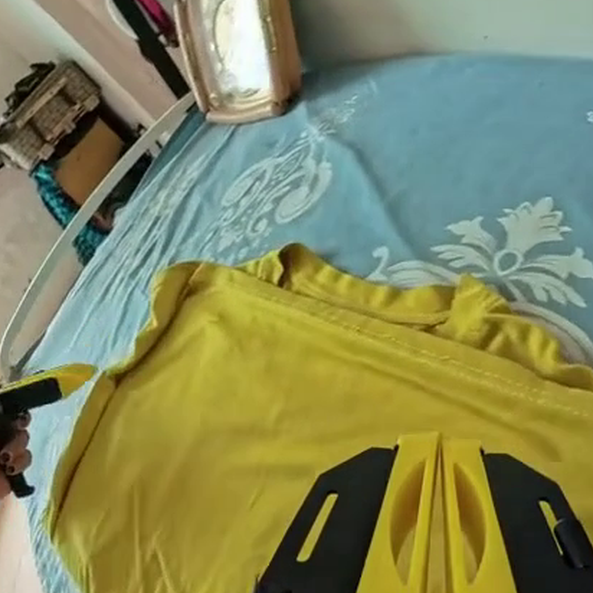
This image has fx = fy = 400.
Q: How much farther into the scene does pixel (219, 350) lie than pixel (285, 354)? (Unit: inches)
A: Around 2.7 inches.
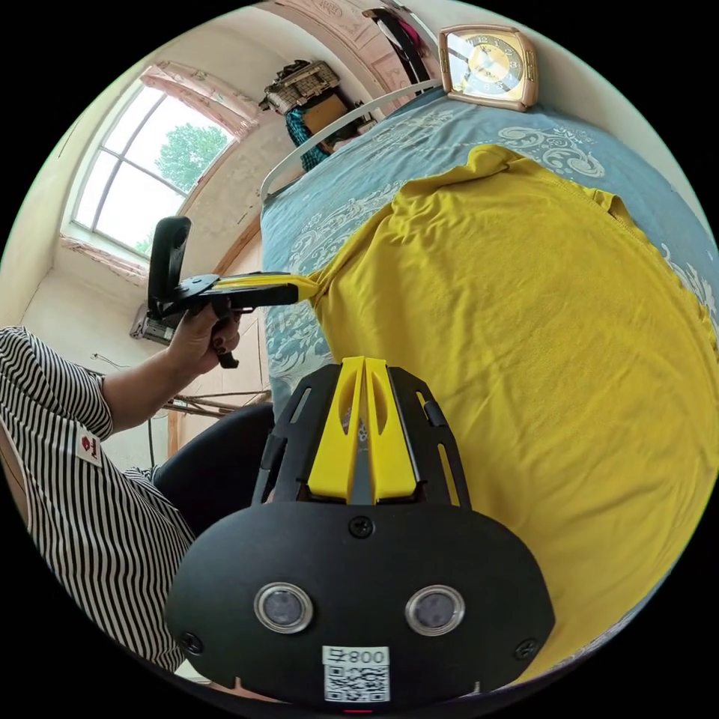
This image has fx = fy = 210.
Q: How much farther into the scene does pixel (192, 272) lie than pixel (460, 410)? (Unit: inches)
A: Around 92.1 inches.
